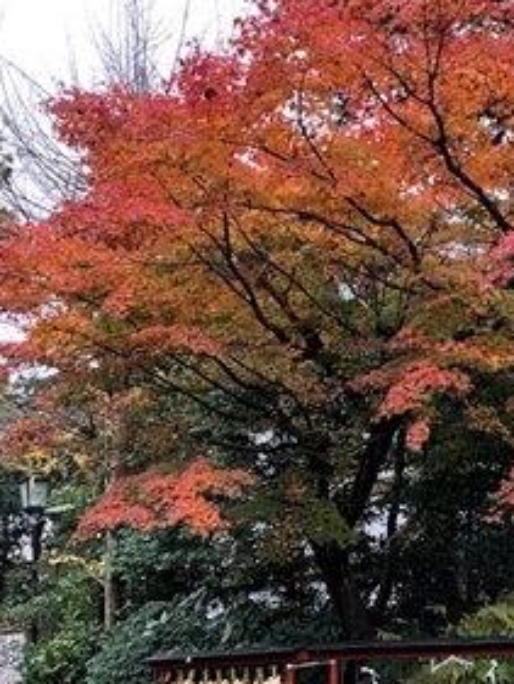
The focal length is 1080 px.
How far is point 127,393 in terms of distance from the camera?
635 cm

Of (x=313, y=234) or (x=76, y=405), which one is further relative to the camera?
(x=76, y=405)

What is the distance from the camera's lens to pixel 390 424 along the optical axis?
5970 mm

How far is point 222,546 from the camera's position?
7.79 m

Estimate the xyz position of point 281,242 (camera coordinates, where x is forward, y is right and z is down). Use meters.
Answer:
(5.50, 0.13, -0.51)

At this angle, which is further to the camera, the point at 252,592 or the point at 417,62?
the point at 252,592

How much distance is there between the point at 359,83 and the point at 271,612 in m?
3.87

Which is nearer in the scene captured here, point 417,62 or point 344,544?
point 417,62

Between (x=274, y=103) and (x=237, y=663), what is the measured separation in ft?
9.69

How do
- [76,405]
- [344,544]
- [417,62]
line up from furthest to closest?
[76,405] → [344,544] → [417,62]

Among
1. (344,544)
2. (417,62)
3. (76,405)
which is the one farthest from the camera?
(76,405)

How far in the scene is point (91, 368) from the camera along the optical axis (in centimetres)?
597

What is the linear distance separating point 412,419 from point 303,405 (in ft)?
2.02

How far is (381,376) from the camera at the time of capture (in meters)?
5.19

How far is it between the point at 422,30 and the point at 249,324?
68.0 inches

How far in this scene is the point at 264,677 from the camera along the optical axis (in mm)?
5649

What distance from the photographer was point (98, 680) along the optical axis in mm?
7735

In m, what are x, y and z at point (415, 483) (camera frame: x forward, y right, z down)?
(6.87, 1.02, 0.91)

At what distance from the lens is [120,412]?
6.66 metres

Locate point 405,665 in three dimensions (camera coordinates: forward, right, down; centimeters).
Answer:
(569, 80, 173)

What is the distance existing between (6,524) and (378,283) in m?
14.2

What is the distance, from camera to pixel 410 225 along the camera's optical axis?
17.7 feet

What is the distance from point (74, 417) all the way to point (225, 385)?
2924mm
